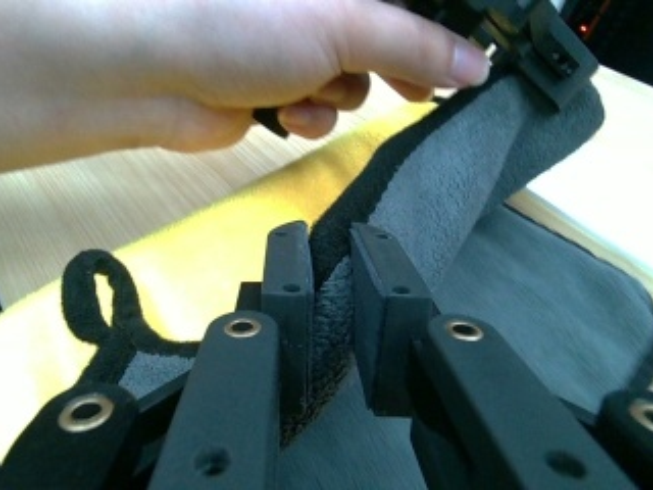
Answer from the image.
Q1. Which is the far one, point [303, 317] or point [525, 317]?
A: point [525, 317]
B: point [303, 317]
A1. A

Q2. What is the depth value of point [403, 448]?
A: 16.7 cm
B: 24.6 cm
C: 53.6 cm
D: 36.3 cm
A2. A

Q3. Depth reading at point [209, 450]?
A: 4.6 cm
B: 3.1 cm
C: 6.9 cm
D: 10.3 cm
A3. A

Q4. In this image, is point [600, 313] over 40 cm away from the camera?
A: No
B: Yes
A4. A

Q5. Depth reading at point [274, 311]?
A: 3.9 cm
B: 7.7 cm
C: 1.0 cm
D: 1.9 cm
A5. B

